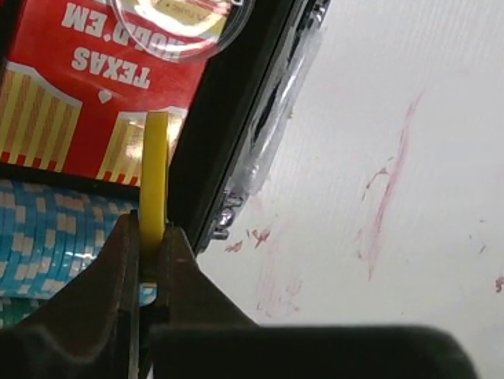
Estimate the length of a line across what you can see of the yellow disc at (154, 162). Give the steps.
Real size ≈ 3.6 cm
Opposite edges: (150, 254), (157, 112)
Size in the image = √((157 - 150)² + (254 - 112)²) = 142 px
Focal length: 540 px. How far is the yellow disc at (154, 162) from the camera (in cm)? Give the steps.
Depth = focal length · real size / size in the image = 540 · 3.6 / 142 = 13.7 cm
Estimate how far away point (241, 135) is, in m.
0.198
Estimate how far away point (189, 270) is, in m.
0.109
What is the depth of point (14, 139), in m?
0.171
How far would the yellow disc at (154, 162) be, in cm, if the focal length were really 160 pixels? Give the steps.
Depth = focal length · real size / size in the image = 160 · 3.6 / 142 = 4.1 cm
